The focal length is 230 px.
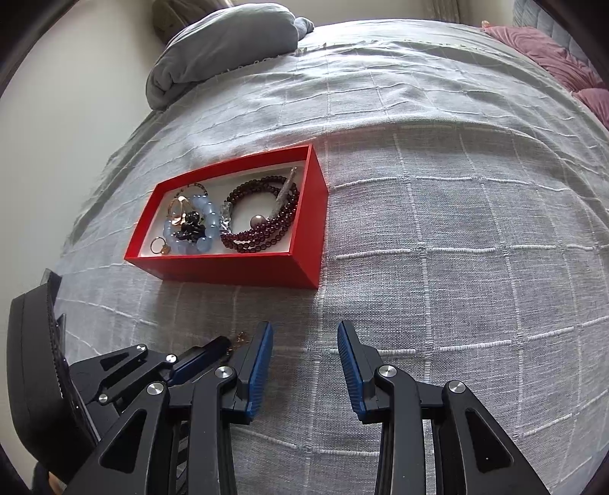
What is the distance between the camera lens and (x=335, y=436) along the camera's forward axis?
120 millimetres

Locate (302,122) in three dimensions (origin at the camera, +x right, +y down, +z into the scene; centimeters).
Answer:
(-0.4, -19.0, 26.4)

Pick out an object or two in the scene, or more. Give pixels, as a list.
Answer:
- folded grey blanket (228, 38)

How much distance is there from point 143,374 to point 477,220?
10.28 inches

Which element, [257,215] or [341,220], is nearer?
[257,215]

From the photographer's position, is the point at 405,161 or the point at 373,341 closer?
the point at 373,341

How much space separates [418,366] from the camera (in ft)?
0.41

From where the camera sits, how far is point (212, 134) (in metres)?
0.33

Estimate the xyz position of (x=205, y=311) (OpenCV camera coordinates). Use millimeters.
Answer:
(-87, 38, 189)

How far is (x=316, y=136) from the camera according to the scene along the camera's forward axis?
22.2 cm

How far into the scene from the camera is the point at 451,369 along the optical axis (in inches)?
4.63

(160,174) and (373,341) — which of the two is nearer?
(373,341)

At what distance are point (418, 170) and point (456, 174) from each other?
3.7 cm

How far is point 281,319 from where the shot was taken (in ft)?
0.55

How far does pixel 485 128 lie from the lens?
161 millimetres

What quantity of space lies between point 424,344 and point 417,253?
0.206ft

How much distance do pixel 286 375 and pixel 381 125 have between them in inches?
9.53

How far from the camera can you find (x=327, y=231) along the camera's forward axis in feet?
0.61
